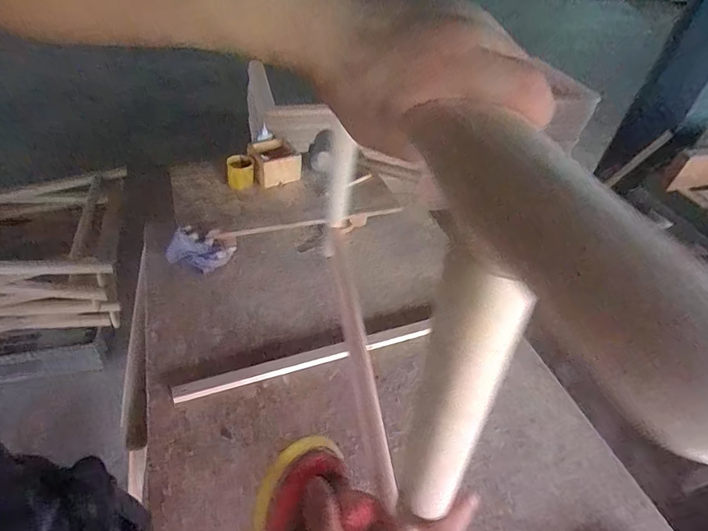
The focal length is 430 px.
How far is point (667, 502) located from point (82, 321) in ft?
6.340

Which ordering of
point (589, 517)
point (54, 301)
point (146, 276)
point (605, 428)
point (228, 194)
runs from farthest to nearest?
point (605, 428) > point (54, 301) > point (228, 194) > point (146, 276) > point (589, 517)

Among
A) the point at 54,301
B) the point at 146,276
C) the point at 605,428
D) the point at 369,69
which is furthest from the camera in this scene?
the point at 605,428

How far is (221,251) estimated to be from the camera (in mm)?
1010

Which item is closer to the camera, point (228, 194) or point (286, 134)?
point (228, 194)

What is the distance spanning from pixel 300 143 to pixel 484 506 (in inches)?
53.92

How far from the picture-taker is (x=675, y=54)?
5.022 ft

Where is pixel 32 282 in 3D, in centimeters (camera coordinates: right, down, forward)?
(-98.0, 5.2, 123.1)

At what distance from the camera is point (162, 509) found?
63.2 centimetres

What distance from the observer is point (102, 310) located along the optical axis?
4.433 feet

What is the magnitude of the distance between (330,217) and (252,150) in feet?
0.971

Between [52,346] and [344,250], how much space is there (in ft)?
3.395

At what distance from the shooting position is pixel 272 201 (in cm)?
114.4

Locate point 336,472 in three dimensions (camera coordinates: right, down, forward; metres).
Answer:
(-0.018, 0.191, 0.401)

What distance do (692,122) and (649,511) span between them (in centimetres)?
132.4

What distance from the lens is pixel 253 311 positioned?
946 millimetres

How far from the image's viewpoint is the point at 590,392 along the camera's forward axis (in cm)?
154.6

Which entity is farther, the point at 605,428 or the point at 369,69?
the point at 605,428

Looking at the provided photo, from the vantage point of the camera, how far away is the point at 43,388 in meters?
1.351

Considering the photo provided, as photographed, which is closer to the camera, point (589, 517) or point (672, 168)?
point (589, 517)

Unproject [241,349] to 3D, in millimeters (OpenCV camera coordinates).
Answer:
(-232, 172, 870)

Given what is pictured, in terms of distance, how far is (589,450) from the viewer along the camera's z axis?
2.649ft

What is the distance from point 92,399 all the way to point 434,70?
5.354 ft
